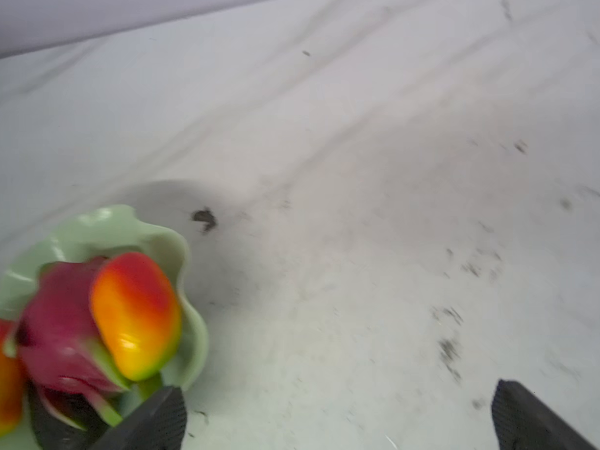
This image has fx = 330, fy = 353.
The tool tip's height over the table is 17.3 cm.
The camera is 27.5 cm above the table.
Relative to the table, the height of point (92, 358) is 8.2 cm.
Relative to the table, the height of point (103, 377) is 6.8 cm.
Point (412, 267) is 0.0 cm above the table.
